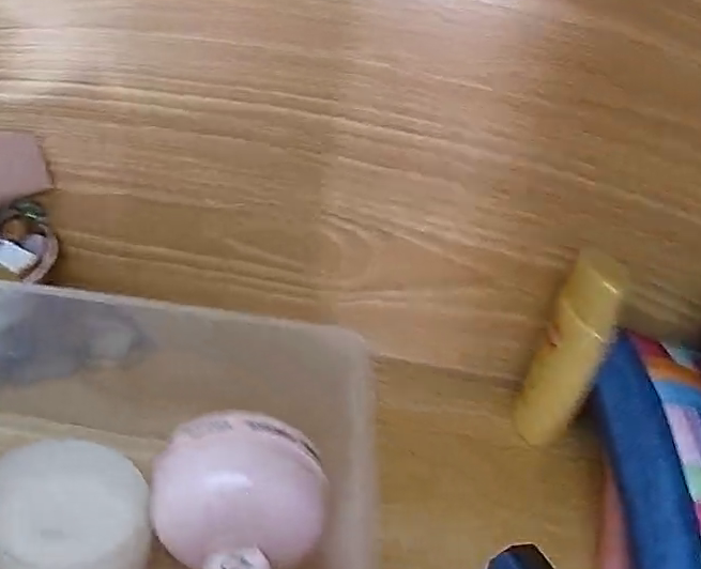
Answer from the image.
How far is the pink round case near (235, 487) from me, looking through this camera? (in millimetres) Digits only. 203
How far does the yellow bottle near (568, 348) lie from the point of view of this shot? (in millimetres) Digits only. 306
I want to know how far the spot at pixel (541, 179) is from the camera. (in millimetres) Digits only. 320
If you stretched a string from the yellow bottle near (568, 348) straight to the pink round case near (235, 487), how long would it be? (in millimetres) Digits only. 179
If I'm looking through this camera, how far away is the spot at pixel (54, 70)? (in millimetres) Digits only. 303
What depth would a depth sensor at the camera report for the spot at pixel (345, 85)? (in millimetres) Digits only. 305
